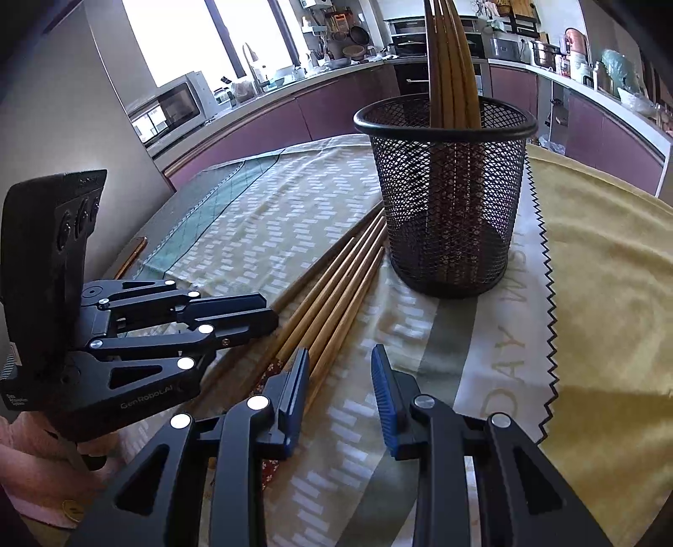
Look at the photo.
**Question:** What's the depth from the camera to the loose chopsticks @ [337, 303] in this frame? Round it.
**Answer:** 16cm

